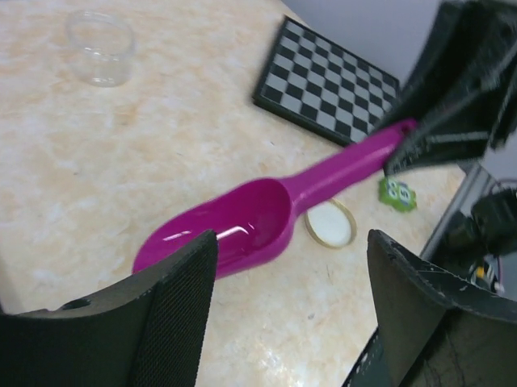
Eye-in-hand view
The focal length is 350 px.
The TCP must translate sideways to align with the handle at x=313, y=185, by 1.4 centimeters to the right.
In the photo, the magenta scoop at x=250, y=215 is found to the left of the gripper.
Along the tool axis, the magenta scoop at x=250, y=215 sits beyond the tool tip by 6.5 centimeters.
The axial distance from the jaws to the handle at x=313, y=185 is 7.6 centimeters.
